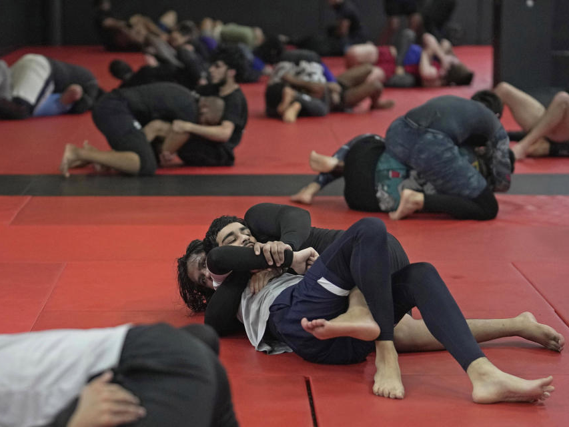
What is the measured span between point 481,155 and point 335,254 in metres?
4.33

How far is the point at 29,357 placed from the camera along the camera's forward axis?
3.77 m

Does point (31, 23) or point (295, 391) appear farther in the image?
point (31, 23)

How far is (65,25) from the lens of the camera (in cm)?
3003

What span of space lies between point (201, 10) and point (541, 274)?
22520mm

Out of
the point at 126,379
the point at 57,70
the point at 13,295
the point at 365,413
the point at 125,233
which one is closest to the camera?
the point at 126,379

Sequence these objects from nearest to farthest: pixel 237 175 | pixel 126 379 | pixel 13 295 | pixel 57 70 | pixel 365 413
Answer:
pixel 126 379, pixel 365 413, pixel 13 295, pixel 237 175, pixel 57 70

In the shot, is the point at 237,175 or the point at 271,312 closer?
the point at 271,312

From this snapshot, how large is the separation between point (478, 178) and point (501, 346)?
348 centimetres

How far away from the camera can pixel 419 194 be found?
9.60 metres

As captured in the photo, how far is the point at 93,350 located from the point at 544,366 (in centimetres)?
252

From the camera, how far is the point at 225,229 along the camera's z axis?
639 centimetres

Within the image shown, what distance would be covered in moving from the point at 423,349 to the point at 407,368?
12.1 inches

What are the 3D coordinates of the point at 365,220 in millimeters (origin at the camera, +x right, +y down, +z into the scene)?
(286, 25, 5597)

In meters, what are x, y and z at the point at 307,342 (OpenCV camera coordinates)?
(0.09, 0.48, 5.86)

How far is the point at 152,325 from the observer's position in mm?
4008

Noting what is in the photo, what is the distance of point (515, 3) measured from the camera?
1868 centimetres

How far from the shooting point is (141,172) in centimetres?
1218

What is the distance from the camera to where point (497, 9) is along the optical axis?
1908 cm

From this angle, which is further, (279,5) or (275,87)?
(279,5)

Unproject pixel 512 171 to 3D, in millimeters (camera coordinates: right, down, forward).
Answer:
(1421, -260, 9817)

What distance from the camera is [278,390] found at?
554 centimetres

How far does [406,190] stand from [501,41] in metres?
9.57
